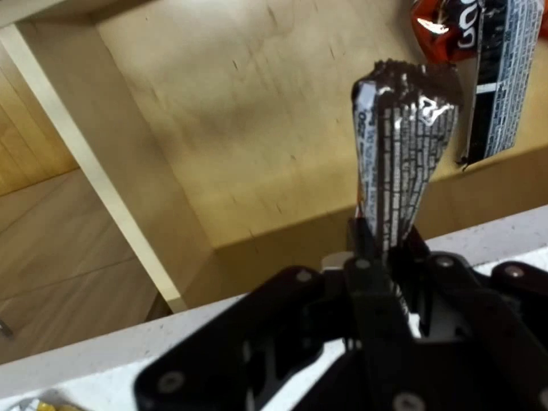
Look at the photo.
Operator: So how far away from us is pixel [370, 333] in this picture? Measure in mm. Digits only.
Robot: 87
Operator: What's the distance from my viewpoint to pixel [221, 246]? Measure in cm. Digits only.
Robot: 40.1
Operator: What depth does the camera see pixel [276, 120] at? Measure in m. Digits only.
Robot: 0.341
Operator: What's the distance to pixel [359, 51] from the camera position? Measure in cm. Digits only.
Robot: 31.1
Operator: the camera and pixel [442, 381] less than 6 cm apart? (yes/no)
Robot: No.
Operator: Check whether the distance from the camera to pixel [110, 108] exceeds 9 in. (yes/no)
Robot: Yes.
